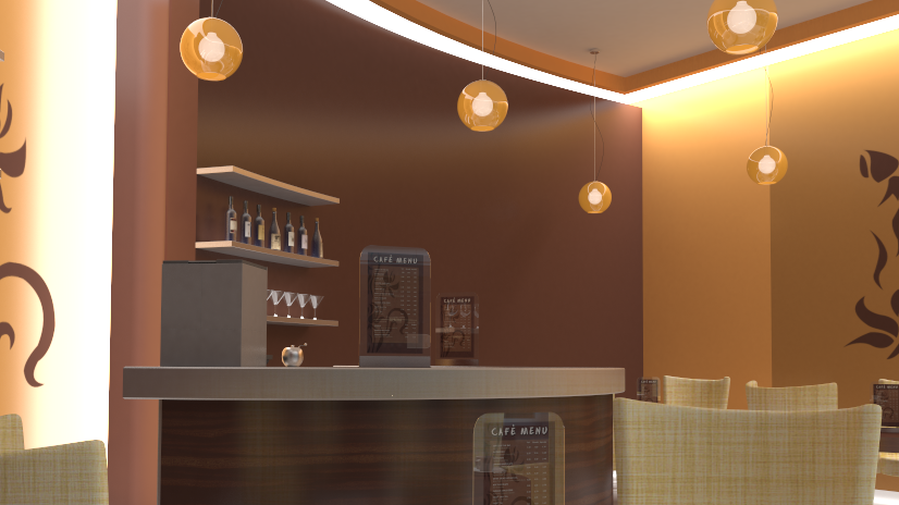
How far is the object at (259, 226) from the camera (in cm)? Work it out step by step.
Edge pixels: (258, 205), (260, 247)
True size ≈ 27.3 cm
Apparent size = √((260 - 258)² + (247 - 205)²) = 42 px
Focal length ≈ 970 px
Depth = focal length · true size / apparent size = 970 · 27.3 / 42 = 630.5 cm
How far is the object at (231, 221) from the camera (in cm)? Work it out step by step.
Edge pixels: (231, 196), (231, 241)
True size ≈ 27.3 cm
Apparent size = 241 - 196 = 45 px
Depth = focal length · true size / apparent size = 970 · 27.3 / 45 = 588.5 cm
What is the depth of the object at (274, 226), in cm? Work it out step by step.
Edge pixels: (274, 207), (276, 250)
True size ≈ 28.4 cm
Apparent size = √((276 - 274)² + (250 - 207)²) = 43 px
Depth = focal length · true size / apparent size = 970 · 28.4 / 43 = 640.7 cm
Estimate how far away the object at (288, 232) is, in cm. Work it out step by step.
Edge pixels: (288, 212), (288, 252)
True size ≈ 27.1 cm
Apparent size = 252 - 212 = 40 px
Depth = focal length · true size / apparent size = 970 · 27.1 / 40 = 657.2 cm
